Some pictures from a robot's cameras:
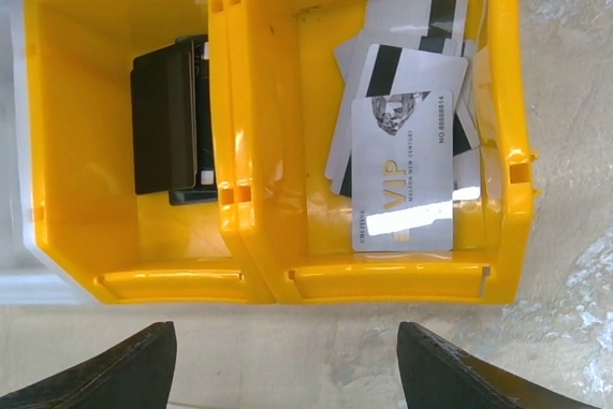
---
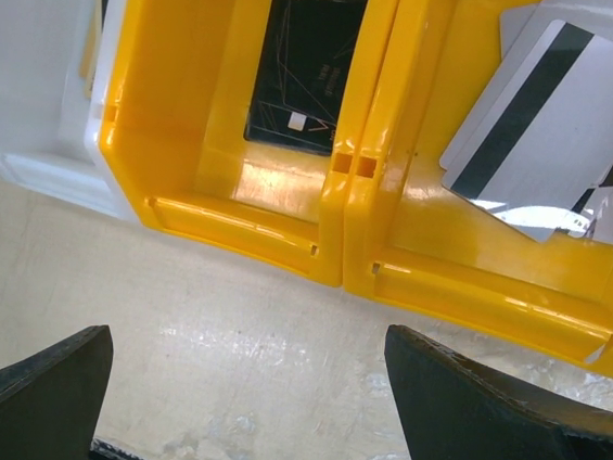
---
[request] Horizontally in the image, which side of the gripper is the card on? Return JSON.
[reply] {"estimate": "right"}
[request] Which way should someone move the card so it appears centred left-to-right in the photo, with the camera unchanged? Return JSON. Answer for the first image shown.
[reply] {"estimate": "left"}
